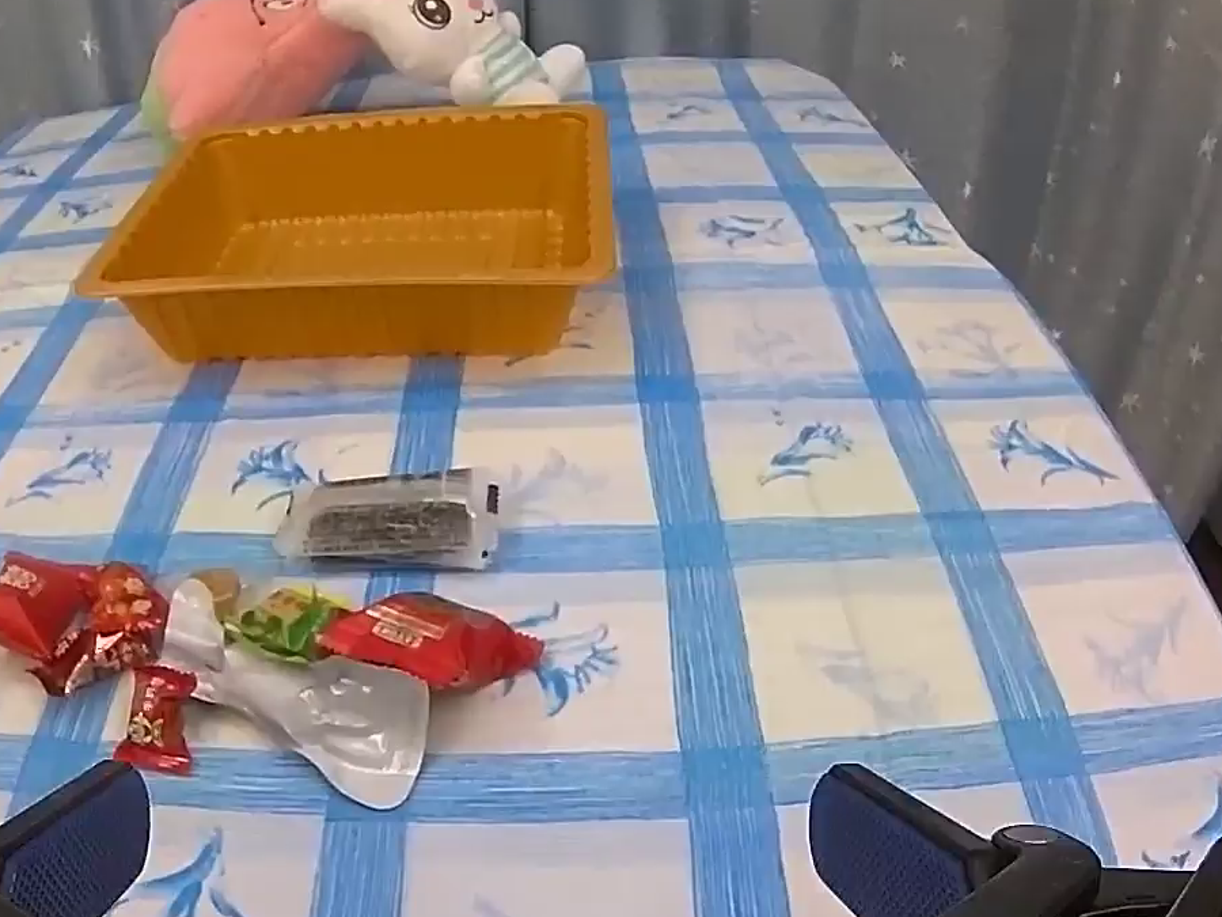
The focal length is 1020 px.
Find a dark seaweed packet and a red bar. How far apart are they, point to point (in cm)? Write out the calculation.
Dark seaweed packet: pixel (395, 516), depth ~ 39.6 cm
Red bar: pixel (436, 639), depth ~ 32.1 cm
Gap across the image ~ 4.4 cm
Depth gap = 39.6 - 32.1 = 7.5 cm
Straight-line distance = sqrt(gap across the image**2 + depth gap**2) = sqrt(4.4**2 + 7.5**2) = 8.7 cm
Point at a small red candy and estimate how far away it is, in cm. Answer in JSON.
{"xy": [158, 720], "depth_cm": 33.5}
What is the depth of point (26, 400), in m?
0.523
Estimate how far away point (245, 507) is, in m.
0.441
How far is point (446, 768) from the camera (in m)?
0.331
